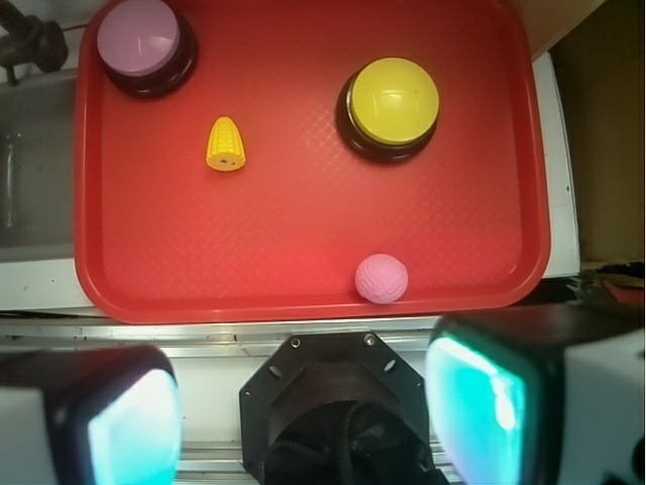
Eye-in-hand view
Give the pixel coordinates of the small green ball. I can't see the small green ball here.
At which pixel can you see a yellow button, and how far away, in cm? (393, 107), 25.2 centimeters
At what distance from the camera does the pink dimpled ball appear? Report lengths in cm. 25.4 centimeters
Report the depth value at the red tray at pixel (304, 274). Report lengths in cm. 28.0 centimeters
How far is the pink-purple button from me, looking through this camera? Report lengths in cm. 25.7 centimeters
distance camera the spot at pixel (573, 85)
Report lengths in cm. 28.9 centimeters
